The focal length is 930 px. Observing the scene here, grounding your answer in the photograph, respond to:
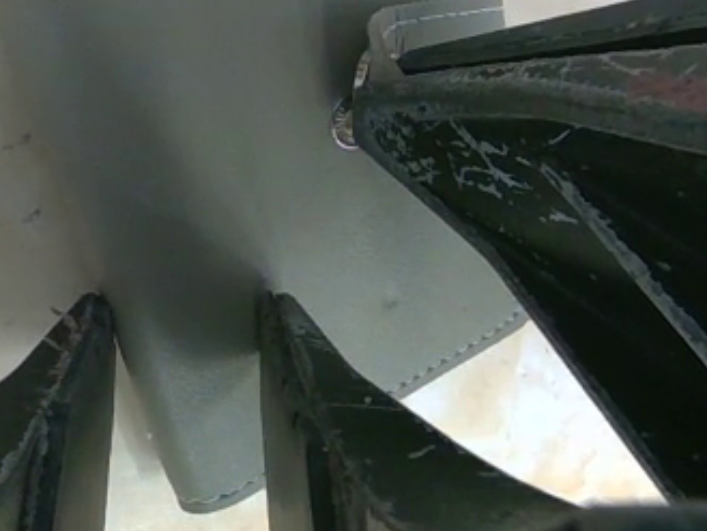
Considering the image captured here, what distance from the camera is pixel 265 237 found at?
0.15 metres

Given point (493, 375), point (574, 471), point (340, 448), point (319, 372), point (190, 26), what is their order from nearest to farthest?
point (340, 448)
point (319, 372)
point (190, 26)
point (493, 375)
point (574, 471)

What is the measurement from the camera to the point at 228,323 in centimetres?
15.3

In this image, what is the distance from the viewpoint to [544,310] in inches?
5.11

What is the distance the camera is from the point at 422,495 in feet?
0.25

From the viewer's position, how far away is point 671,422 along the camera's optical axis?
0.12m

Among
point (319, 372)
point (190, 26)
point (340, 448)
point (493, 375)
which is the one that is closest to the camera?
point (340, 448)

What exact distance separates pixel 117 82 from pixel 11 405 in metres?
0.06

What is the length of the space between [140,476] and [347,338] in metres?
0.04

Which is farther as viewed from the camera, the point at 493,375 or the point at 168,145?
the point at 493,375

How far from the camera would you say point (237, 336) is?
0.15 meters

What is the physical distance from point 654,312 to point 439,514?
0.06 meters

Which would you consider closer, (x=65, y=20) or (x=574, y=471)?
(x=65, y=20)

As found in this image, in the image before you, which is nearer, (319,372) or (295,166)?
(319,372)

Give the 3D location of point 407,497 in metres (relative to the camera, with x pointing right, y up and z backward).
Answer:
(0.004, -0.018, -0.077)

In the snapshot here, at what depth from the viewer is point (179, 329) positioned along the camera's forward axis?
0.487 feet

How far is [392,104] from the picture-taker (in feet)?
0.43

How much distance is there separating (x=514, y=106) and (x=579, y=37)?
0.040 ft

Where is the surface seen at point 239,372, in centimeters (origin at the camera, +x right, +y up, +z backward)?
(-2.0, -1.8, -15.8)

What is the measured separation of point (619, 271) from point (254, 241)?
57mm

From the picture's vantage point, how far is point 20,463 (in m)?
0.08

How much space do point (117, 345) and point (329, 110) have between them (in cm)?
5.0

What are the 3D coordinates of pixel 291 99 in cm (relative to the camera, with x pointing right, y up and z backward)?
(-1.0, 2.6, -14.3)
